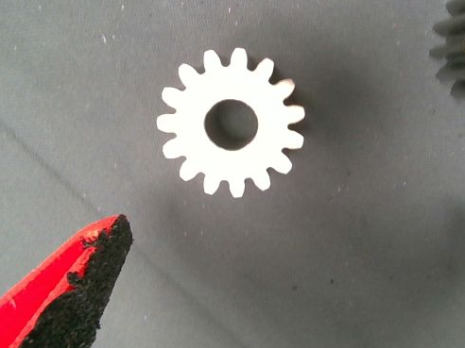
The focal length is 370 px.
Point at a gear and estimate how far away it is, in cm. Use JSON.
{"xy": [221, 83], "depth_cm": 10.5}
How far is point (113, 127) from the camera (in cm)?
12.7
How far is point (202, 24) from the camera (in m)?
0.12
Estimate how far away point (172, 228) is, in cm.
13.3
